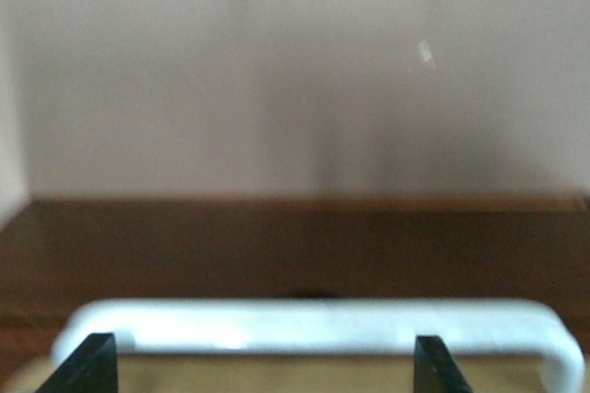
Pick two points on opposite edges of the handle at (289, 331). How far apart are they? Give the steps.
Real size ≈ 19.5 cm
Edge pixels: (77, 311), (584, 359)
Apparent size = √((584 - 77)² + (359 - 311)²) = 509 px
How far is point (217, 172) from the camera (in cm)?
30.7
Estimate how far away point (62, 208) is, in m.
0.303
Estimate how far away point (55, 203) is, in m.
0.310
